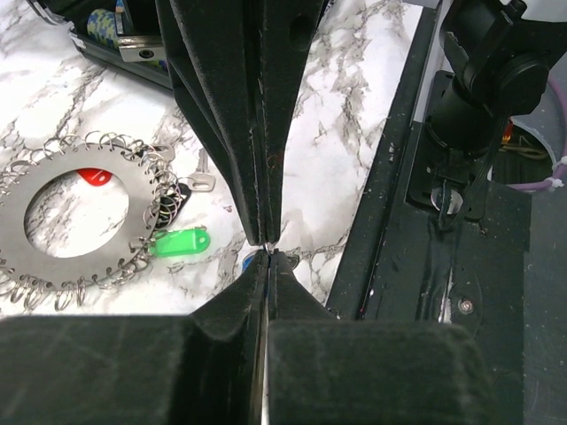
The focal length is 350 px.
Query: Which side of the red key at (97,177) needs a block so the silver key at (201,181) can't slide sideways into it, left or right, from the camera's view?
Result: right
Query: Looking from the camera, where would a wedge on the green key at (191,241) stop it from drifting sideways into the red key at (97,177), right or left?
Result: left
